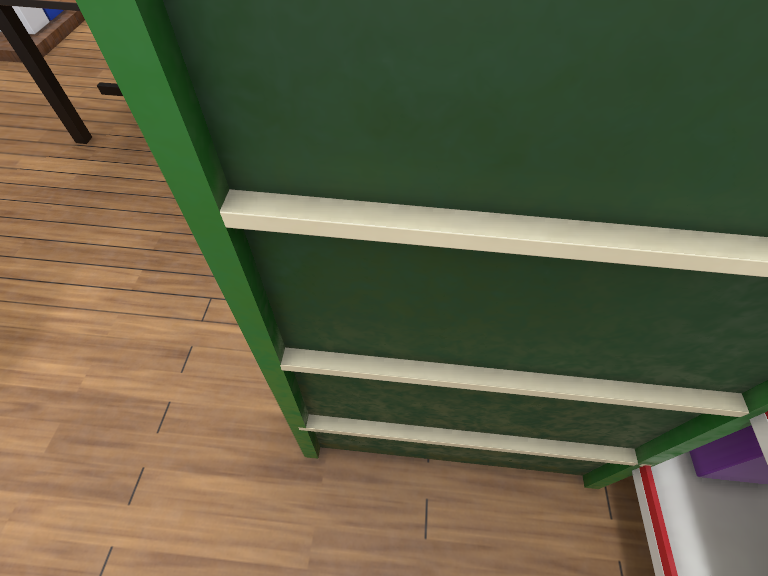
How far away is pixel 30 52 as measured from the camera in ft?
6.841

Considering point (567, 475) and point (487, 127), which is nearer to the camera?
point (487, 127)

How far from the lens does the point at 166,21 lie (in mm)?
375

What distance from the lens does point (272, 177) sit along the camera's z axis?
20.44 inches

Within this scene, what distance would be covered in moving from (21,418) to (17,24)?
1823 millimetres

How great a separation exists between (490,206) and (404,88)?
184mm

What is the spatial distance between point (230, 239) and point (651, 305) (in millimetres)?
632

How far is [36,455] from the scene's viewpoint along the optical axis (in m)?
1.509

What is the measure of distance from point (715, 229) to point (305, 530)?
140.6 cm

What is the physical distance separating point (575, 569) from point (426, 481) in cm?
53.1

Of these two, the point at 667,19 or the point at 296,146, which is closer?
the point at 667,19

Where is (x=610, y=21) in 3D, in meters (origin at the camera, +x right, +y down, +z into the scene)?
(0.186, -0.218, 0.348)

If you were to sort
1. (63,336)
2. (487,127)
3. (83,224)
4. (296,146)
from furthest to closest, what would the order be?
(83,224) > (63,336) > (296,146) > (487,127)

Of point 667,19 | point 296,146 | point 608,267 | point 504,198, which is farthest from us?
point 608,267

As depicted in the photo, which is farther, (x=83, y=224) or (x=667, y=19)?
(x=83, y=224)

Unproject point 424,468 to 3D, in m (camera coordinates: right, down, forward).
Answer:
(0.145, 0.647, 1.521)

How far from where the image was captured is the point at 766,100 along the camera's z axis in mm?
387

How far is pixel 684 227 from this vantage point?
0.521m

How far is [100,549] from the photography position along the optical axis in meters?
1.353

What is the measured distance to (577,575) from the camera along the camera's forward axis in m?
1.349

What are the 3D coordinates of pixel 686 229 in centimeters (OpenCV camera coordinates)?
(37.3, -7.2, 52.3)

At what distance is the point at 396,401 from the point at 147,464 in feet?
3.329

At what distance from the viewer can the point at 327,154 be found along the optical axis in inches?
19.03
